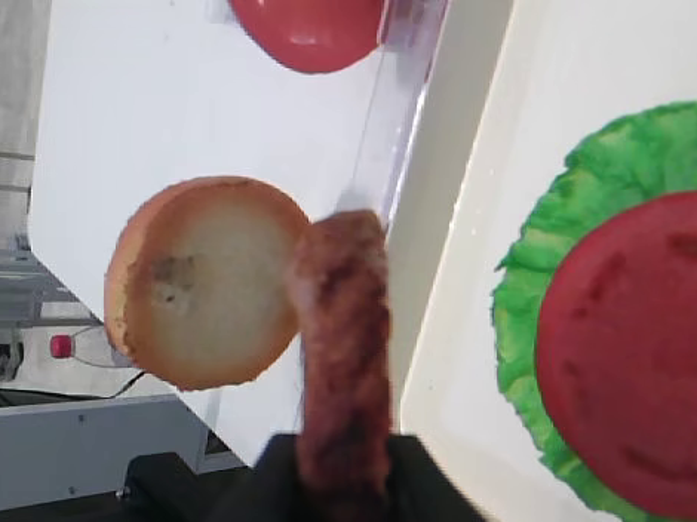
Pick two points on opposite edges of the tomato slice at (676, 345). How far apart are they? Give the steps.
True size ≈ 8.2 cm
Endpoints: (676, 193), (676, 518)
Size in the image = 518 - 193 = 325 px
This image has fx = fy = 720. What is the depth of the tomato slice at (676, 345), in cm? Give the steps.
Distance = focal length × true size / size in the image = 720 × 8.2 / 325 = 18.2 cm
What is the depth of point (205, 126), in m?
0.431
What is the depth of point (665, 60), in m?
0.218
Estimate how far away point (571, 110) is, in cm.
24.3
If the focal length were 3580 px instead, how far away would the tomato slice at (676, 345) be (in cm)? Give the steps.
Distance = focal length × true size / size in the image = 3580 × 8.2 / 325 = 90.3 cm
